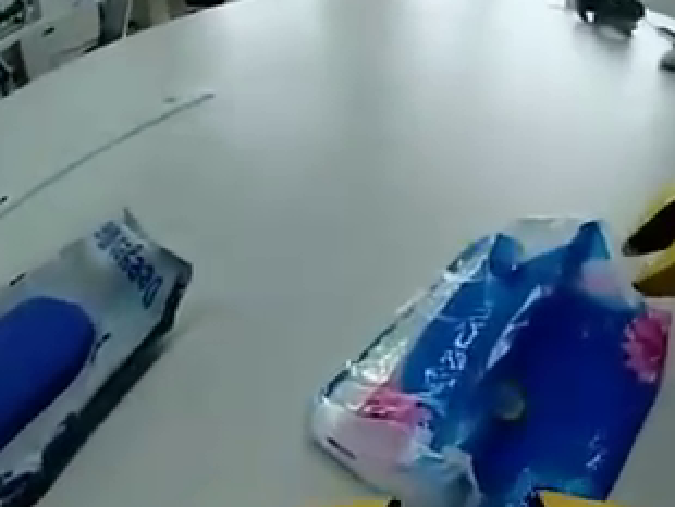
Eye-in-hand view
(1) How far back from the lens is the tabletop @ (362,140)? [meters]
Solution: 0.334m
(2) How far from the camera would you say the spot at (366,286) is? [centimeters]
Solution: 21.9cm
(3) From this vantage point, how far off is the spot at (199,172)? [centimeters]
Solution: 32.0cm
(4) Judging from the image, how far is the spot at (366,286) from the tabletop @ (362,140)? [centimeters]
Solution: 15.2cm
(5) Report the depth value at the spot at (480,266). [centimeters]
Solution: 18.7cm
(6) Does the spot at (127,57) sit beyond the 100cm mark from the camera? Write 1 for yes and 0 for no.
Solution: 0
